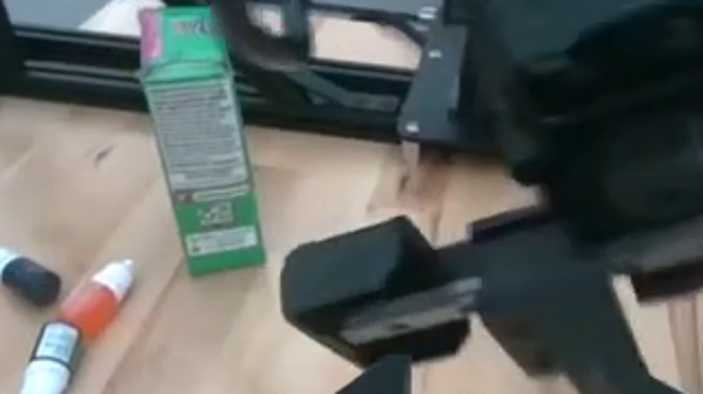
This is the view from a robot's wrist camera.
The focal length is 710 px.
distance from camera to the spot at (605, 68)? [inches] Roughly is fine. Digits only. Answer: 5
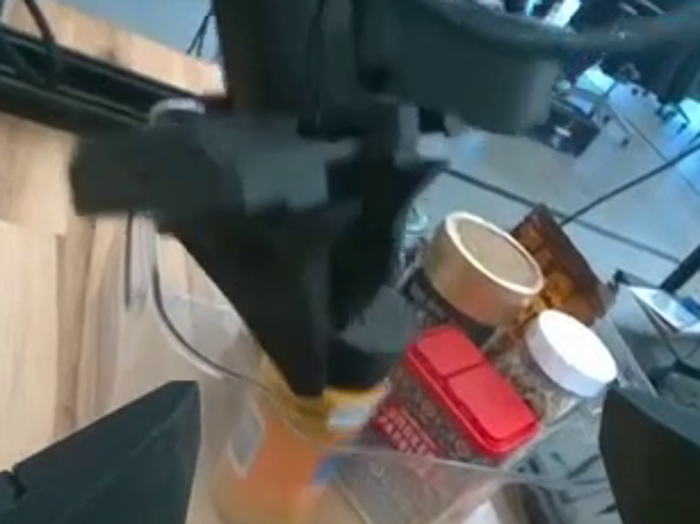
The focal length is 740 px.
distance from camera to the spot at (356, 92)? [inches] Roughly is fine. Digits only. Answer: 9
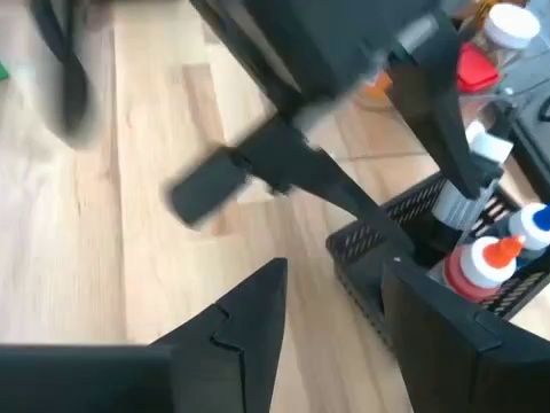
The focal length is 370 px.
distance from camera to the spot at (57, 195)? [inches] Roughly is fine. Digits only. Answer: 12
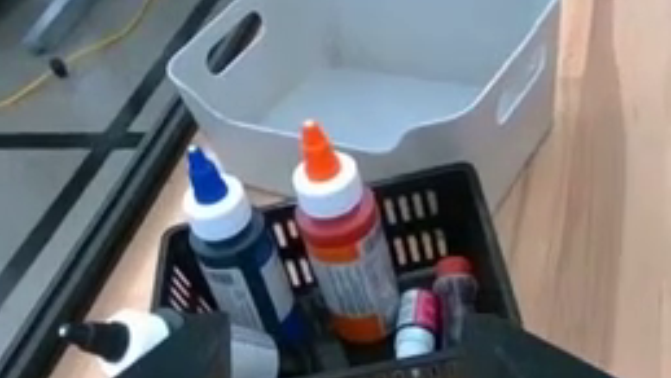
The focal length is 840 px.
distance from camera to the spot at (477, 32)? [inches] Roughly is fine. Digits only. Answer: 20
